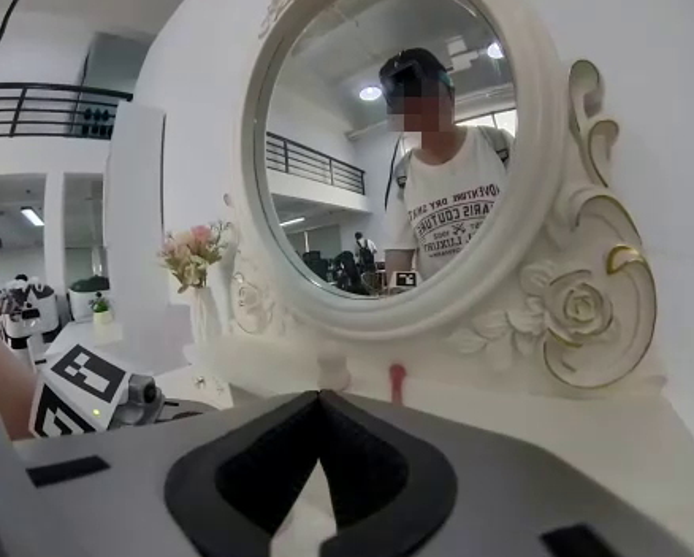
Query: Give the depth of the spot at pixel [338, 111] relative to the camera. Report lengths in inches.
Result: 13.9 inches
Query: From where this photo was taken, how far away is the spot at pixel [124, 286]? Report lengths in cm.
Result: 79.8 centimetres
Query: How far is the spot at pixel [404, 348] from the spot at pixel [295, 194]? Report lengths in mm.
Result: 319 millimetres
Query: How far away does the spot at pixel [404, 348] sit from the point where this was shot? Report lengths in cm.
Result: 29.3 centimetres
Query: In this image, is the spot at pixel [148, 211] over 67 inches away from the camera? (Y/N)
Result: N
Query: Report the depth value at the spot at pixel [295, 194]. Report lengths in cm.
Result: 41.7 centimetres
